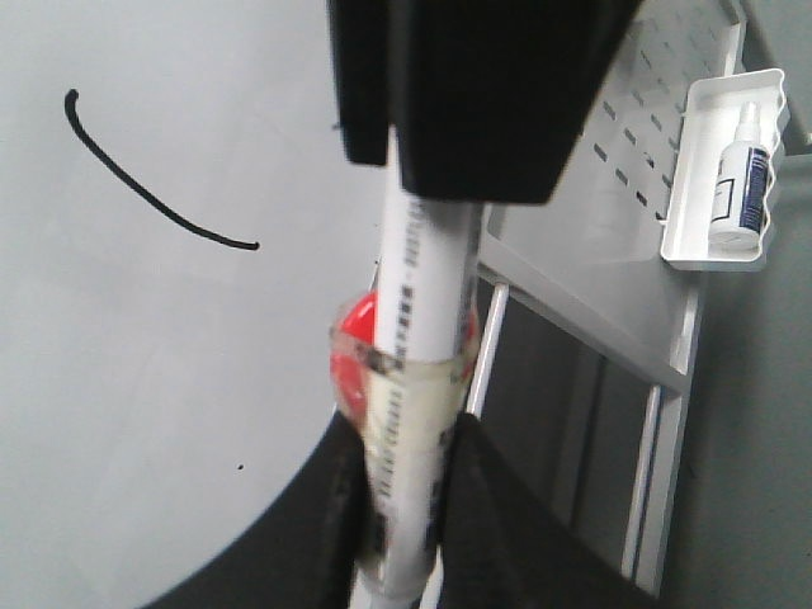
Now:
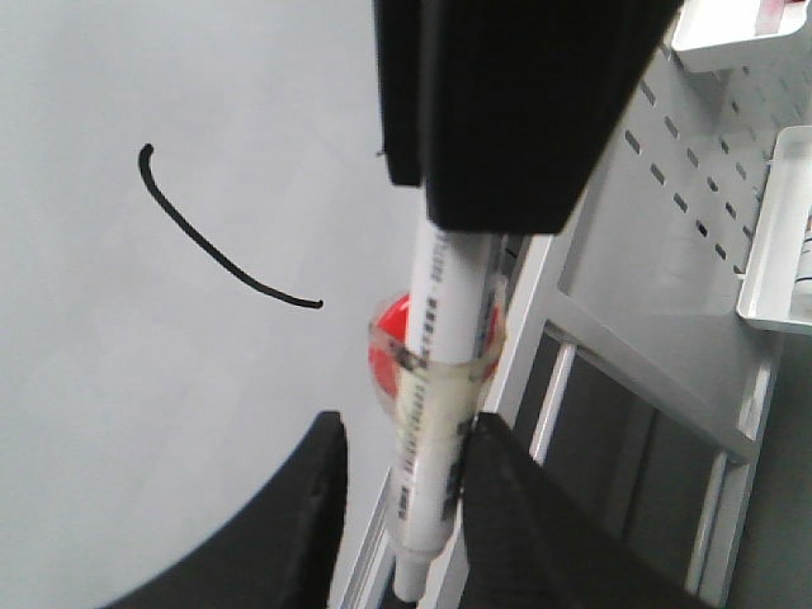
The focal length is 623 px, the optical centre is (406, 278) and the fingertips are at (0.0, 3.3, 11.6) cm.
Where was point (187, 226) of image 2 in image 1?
[117, 169]
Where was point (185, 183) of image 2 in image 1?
[123, 134]
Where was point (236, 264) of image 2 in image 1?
[167, 205]
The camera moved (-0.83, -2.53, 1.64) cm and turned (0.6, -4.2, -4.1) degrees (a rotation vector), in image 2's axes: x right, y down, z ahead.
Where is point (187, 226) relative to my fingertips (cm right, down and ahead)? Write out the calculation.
In image 1: (117, 169)
Lens distortion: small
With the camera's turn undone = (117, 169) rotated by (-0.6, 4.2, 4.1) degrees = (179, 161)
Disparity in y = 161 - 226 = -65 px
Pixels from centre = 161 - 278 = -117 px
Depth = (focal length × move down - pixels from centre × move ahead) / disparity = (623 × (-2.53) - (-117) × 1.64) / (-65) = (-1576.19 - (-191.88)) / (-65) = -1384.31 / (-65) = 21.3 cm
Right of the camera = (x - centre x) × depth / focal length = (187 - 406) × 21.3 / 623 = -7.5 cm
Down from the camera = (y - centre y) × depth / focal length = (226 - 278) × 21.3 / 623 = -1.8 cm
Offset = (right, down, depth) - fingertips = (-7.5, -1.8, 21.3) - (0.0, 3.3, 11.6) = (-7.5, -5.1, 9.7) cm
Between the fingers? no
